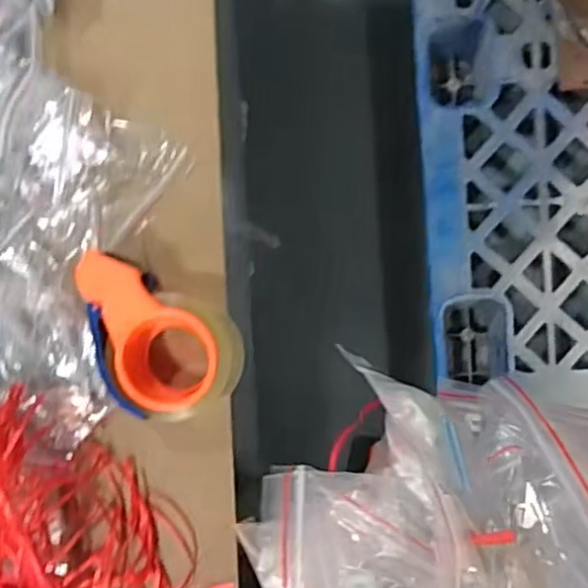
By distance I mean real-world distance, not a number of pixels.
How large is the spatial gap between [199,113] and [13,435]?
0.309 meters

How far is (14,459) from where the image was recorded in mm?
569

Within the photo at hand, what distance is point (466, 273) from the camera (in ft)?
3.742

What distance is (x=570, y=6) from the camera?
100.3cm

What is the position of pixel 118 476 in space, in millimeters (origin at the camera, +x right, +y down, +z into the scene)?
(-153, 166, 614)

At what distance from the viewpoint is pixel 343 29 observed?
4.449 ft

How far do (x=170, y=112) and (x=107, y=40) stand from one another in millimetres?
87

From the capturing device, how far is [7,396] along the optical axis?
22.86 inches

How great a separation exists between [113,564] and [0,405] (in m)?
0.168

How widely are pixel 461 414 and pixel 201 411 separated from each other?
1.132ft

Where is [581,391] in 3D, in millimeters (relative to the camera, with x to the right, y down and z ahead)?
(478, 165, 1082)

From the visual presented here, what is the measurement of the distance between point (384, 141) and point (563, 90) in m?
0.329

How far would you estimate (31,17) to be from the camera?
64.0 cm

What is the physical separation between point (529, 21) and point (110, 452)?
0.957 meters

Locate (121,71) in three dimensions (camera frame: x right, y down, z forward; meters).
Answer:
(-0.146, -0.187, 0.652)

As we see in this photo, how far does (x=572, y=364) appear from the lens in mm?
1096

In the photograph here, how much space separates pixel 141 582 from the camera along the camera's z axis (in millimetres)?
605

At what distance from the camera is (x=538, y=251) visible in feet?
3.669
